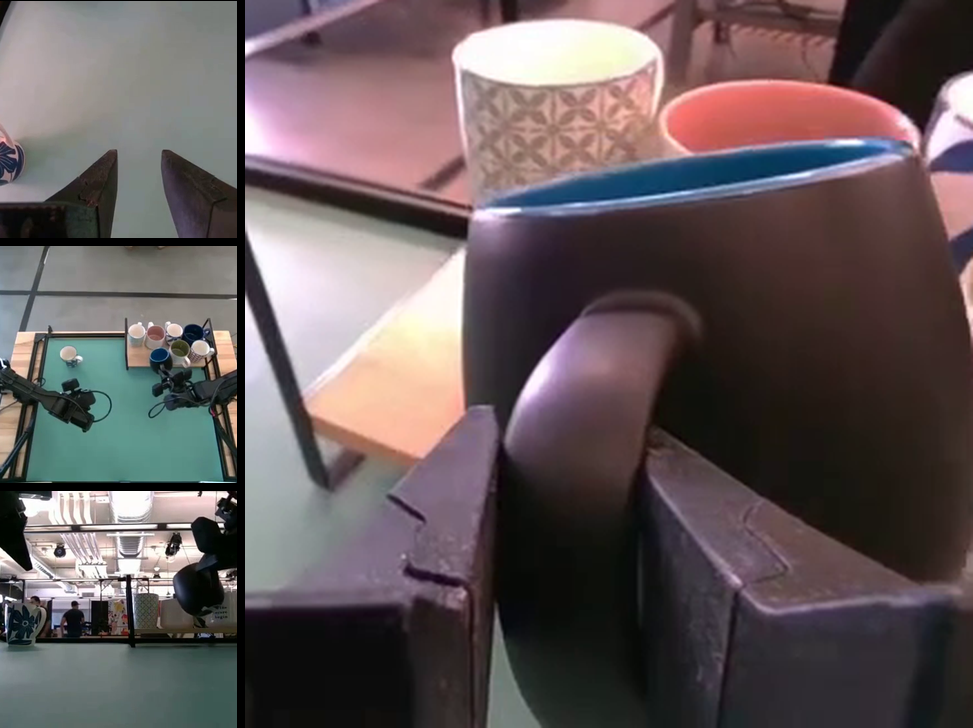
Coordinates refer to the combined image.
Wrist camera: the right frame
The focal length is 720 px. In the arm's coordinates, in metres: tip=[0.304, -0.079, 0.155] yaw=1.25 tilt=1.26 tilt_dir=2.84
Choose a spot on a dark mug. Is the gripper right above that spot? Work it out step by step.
Dark mug: pixel (746, 350)
Going straight down, the gripper lands at: (573, 451)
Gap right in the picture ≈ 0.025 m
Gap up in the picture ≈ 0.006 m
Picture right, in the arm's axes = (cos(yaw), sin(yaw)) = (cos(1.25), sin(1.25)) = (0.315, 0.949)
Picture up, in the arm's axes = (-sin(yaw), cos(yaw)) = (-0.949, 0.315)
Move = gap right × picture right + gap up × picture up = 0.025 × (0.315, 0.949) + 0.006 × (-0.949, 0.315) = (0.002, 0.026) m
Goal = tip + move = (0.304, -0.079) + (0.002, 0.026) = (0.306, -0.053) m
Distance to move = √(0.002² + 0.026²) = 0.026 m
Lined up (within 0.02 m)? 0.026 ≥ 0.02, so no
